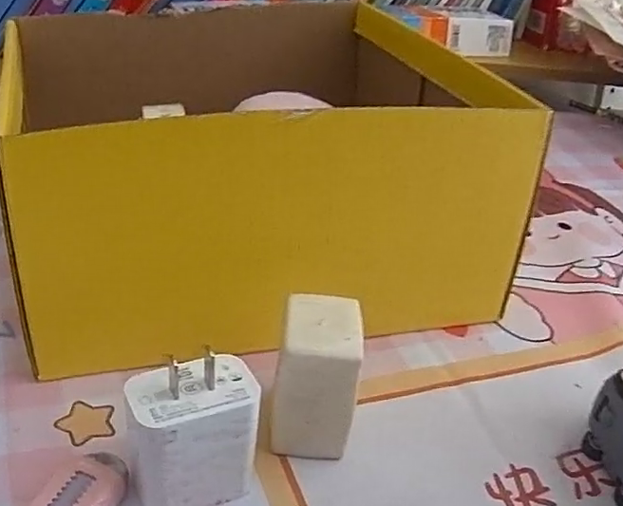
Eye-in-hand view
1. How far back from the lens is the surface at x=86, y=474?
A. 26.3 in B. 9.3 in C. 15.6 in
B
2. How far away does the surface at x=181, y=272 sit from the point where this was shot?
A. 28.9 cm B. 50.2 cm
A
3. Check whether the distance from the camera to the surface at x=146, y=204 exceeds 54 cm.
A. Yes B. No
B
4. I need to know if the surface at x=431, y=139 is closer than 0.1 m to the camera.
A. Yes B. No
B
